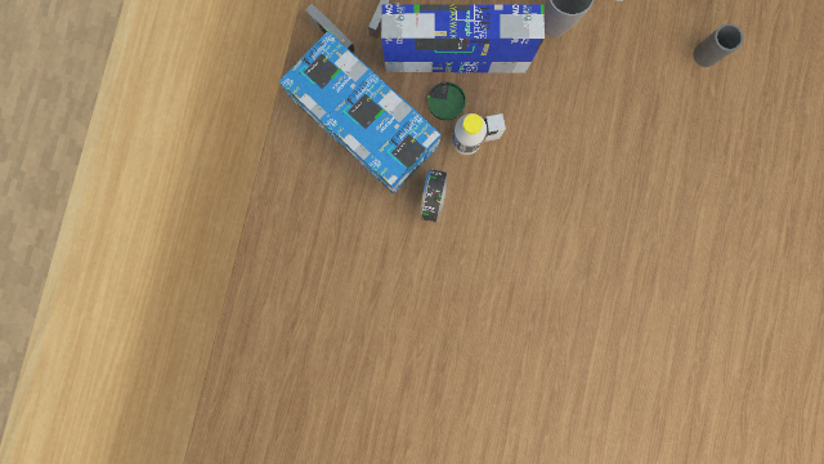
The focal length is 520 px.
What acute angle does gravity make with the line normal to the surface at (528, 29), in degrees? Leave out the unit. 0
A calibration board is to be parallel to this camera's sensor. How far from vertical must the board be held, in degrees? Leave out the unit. 86
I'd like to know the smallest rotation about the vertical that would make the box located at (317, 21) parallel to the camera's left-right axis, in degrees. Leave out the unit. 45
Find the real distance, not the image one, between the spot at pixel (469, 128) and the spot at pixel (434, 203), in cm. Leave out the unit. 12.8
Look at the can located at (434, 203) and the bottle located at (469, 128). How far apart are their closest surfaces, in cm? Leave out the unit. 5.0
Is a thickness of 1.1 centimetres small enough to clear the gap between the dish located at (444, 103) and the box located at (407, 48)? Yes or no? Yes
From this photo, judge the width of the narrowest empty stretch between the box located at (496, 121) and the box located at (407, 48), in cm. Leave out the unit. 9.4
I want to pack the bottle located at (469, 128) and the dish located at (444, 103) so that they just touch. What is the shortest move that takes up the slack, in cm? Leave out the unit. 1.7
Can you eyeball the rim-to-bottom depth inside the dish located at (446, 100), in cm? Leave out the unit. 1.1
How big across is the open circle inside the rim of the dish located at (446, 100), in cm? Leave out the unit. 6.3
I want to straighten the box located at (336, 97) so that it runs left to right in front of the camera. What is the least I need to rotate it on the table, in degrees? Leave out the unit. 43
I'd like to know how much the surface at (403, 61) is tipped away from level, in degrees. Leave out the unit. 90
